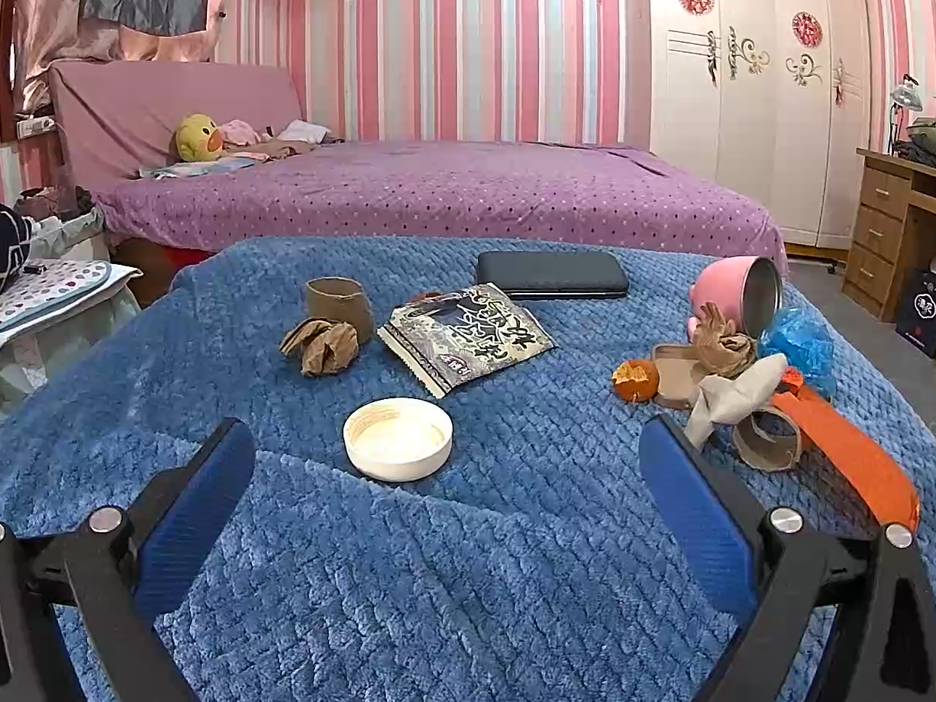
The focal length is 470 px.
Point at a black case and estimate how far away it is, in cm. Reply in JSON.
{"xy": [551, 274], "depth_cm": 47.1}
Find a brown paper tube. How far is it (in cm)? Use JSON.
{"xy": [335, 304], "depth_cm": 34.6}
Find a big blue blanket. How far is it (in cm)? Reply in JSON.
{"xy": [444, 606], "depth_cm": 16.2}
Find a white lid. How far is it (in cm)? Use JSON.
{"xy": [398, 438], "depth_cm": 26.1}
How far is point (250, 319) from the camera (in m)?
0.406
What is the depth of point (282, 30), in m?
2.814
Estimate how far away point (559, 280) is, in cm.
46.1
